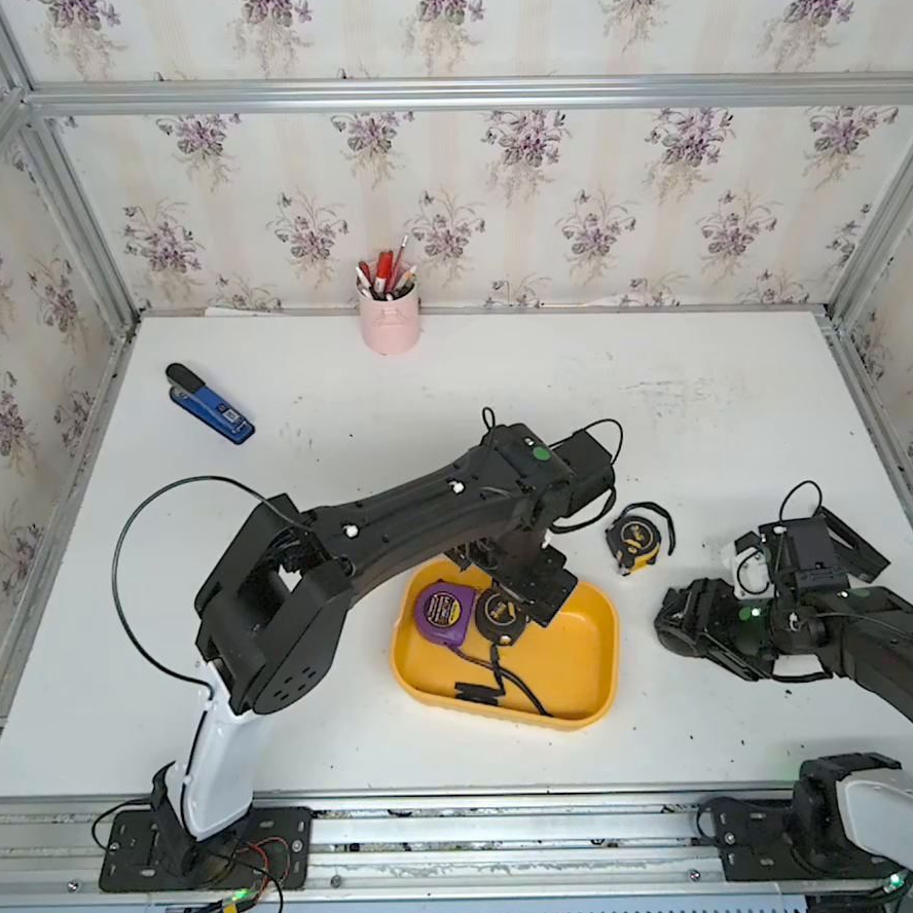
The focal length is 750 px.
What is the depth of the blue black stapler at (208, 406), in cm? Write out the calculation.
Physical size ≈ 16.4 cm
Edges: (164, 373), (252, 439)
Apparent size = sqrt((252 - 164)^2 + (439 - 373)^2) = 110 px
Distance from the camera = focal length * physical size / apparent size = 750 * 16.4 / 110 = 111.8 cm
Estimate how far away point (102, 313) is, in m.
1.21
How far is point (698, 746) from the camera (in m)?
0.81
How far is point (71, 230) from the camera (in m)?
1.10
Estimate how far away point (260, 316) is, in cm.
125.2
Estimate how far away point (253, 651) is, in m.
0.50
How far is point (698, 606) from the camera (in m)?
0.80
